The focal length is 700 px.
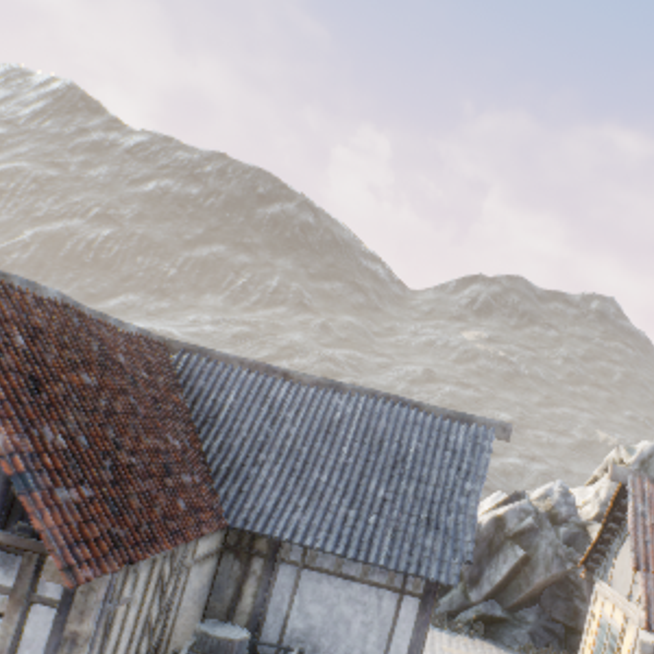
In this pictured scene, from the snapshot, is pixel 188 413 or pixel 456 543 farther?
pixel 188 413

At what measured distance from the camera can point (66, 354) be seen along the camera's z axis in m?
10.7

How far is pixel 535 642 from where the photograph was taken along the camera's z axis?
1981cm

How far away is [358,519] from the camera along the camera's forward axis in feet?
42.1

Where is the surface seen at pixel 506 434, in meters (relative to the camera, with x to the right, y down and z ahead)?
(3.94, 2.39, 14.49)

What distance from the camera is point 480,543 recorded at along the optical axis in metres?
22.2

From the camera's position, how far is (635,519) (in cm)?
1375

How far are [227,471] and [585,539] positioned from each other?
13566 mm

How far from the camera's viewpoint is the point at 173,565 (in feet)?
35.1

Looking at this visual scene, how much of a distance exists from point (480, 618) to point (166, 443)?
13239 mm

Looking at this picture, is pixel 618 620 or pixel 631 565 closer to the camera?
pixel 631 565

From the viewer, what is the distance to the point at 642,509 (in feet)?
45.8

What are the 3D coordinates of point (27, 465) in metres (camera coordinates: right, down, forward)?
(-3.09, 1.53, 7.96)

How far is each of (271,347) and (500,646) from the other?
63289mm

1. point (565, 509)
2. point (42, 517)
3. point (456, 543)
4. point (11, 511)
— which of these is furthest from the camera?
point (565, 509)

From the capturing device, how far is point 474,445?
14216mm

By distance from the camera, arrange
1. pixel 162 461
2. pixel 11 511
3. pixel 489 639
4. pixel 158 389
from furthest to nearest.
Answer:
1. pixel 489 639
2. pixel 158 389
3. pixel 162 461
4. pixel 11 511

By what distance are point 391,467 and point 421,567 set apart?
7.32 feet

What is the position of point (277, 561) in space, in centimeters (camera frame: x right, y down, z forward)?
(-84, 451, 1326)

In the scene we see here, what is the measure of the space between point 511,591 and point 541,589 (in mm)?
974

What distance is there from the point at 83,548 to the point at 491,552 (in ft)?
55.9

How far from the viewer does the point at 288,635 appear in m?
13.0

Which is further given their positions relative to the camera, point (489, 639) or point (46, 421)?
point (489, 639)
